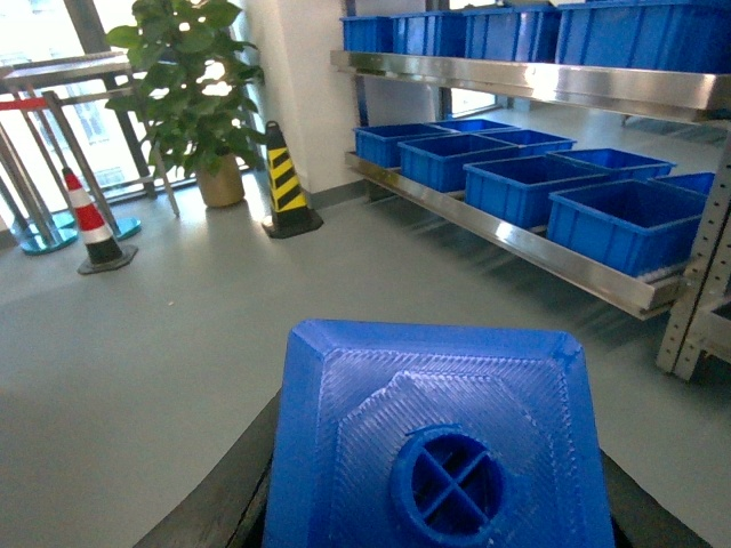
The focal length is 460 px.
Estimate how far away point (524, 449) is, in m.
0.064
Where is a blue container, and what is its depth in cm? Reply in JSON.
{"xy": [425, 434], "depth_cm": 6.3}
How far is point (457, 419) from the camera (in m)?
0.065
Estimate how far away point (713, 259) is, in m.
1.259
